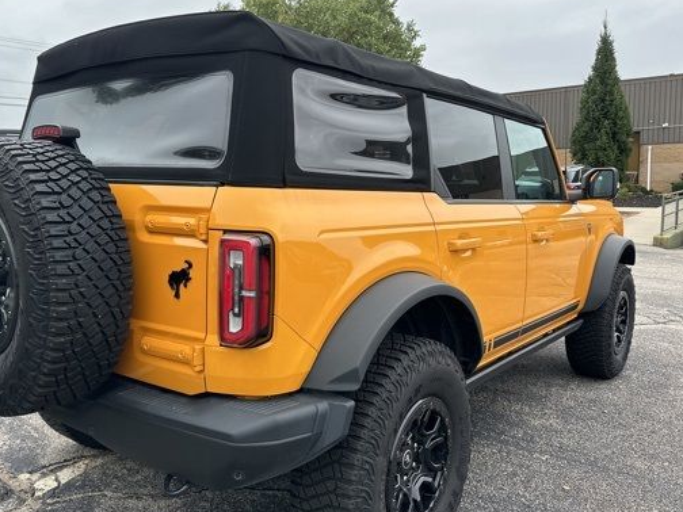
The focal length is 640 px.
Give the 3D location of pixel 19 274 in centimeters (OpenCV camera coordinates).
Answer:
(-95, 5, 185)

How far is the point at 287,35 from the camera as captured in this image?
6.91 feet

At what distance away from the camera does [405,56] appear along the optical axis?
31199 mm

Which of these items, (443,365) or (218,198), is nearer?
(218,198)

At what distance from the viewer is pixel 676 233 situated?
46.3 feet

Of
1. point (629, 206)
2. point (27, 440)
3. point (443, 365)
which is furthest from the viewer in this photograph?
point (629, 206)

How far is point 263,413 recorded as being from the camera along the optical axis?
1.87 meters

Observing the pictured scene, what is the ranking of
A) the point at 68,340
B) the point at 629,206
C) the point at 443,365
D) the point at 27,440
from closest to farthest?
the point at 68,340, the point at 443,365, the point at 27,440, the point at 629,206

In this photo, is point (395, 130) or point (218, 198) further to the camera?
point (395, 130)

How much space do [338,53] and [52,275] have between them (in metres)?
1.24

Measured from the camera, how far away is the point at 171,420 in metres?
1.90

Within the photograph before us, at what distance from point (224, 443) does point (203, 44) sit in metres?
1.31

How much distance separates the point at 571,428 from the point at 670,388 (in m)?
1.24

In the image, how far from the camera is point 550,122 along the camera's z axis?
34.4 meters

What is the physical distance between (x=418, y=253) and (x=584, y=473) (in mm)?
1610

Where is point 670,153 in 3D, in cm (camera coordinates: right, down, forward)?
(1591, -497, 3130)

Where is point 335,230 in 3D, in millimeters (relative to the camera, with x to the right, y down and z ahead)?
(-20, -82, 2071)

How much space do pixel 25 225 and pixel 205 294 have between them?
22.0 inches

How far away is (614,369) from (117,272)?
3.85m

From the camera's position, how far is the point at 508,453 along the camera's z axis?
341 cm

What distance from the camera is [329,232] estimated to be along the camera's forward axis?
6.71 feet

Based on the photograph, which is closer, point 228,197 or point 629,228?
point 228,197

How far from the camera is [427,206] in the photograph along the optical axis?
2605 mm
